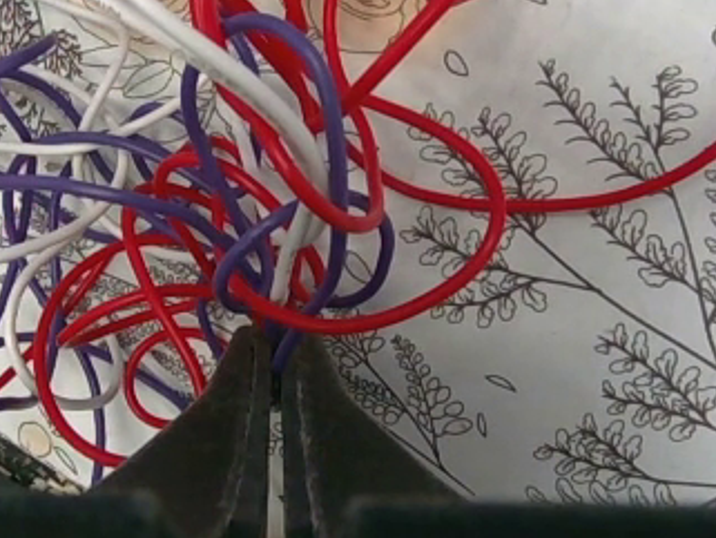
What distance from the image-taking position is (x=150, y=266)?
0.158 m

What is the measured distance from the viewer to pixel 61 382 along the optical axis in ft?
0.564

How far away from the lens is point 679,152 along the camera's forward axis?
12.8 cm

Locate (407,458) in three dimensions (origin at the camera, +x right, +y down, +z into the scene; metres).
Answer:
(0.005, 0.019, 0.092)

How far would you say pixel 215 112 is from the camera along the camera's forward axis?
0.148 metres

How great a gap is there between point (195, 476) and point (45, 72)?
0.340 ft

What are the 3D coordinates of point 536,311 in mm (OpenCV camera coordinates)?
(27, 6, 139)

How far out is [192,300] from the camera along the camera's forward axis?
0.503ft

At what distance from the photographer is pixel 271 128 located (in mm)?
108

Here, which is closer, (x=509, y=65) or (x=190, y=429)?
(x=190, y=429)

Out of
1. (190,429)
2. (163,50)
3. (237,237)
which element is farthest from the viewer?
(163,50)

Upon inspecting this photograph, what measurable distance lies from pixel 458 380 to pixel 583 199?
35 millimetres

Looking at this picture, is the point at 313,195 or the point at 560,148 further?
the point at 560,148

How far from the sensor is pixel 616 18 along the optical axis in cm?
12.7

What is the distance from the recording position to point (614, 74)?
0.423ft

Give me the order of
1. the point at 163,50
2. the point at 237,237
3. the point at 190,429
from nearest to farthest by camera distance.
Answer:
the point at 190,429, the point at 237,237, the point at 163,50

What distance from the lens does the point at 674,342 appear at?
0.133 metres

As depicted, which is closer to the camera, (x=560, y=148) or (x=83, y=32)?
(x=560, y=148)

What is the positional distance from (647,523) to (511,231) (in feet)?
0.343

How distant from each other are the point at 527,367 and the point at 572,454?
0.050ft

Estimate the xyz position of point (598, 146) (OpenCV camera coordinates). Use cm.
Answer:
(3.5, -1.8, 13.1)

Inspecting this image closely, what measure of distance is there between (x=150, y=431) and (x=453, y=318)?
6.6cm
